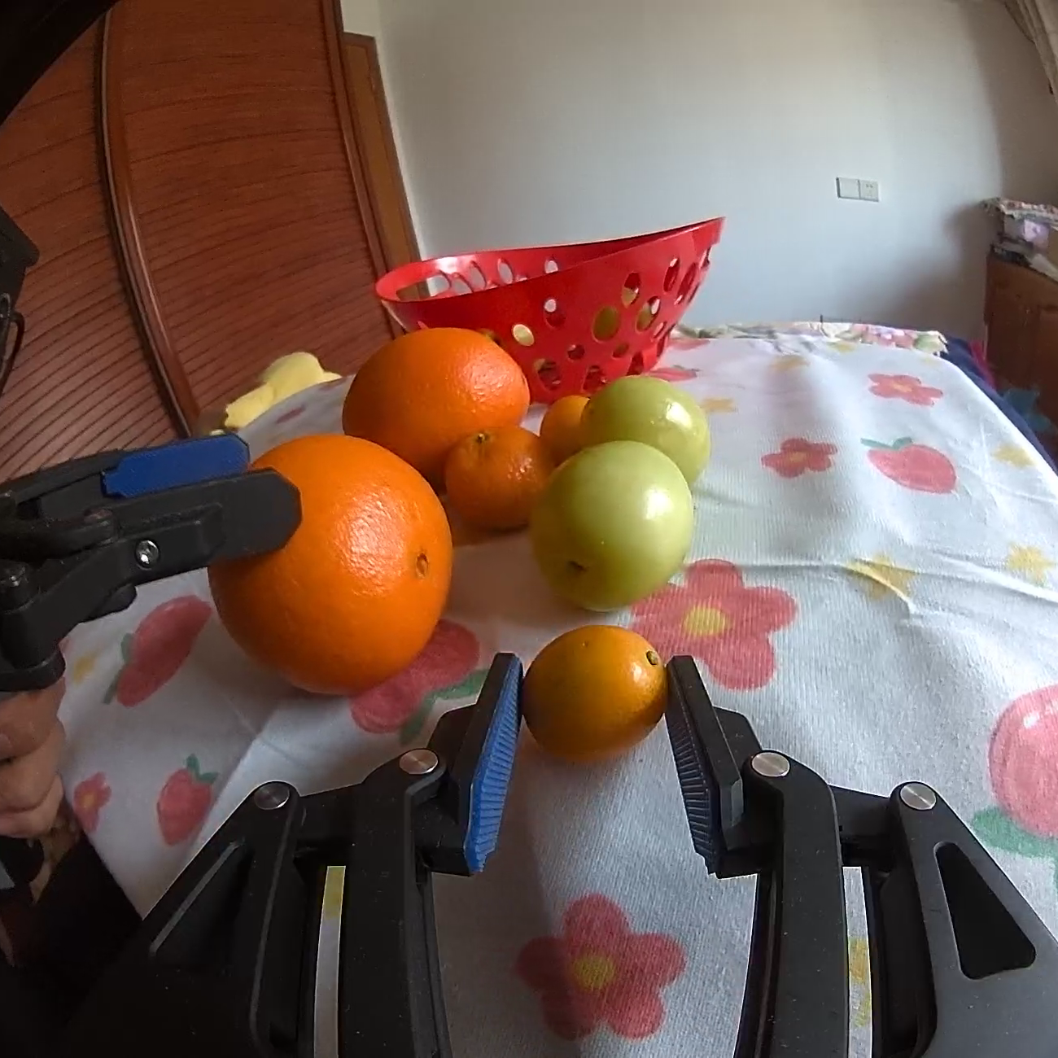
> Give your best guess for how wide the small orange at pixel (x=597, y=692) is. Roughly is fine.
3 cm.
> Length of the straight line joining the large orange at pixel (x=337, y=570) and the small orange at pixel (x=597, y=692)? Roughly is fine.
7 cm.
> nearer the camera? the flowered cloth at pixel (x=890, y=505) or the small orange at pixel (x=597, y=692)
The small orange.
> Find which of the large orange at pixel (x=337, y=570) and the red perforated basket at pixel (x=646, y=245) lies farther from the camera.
The red perforated basket.
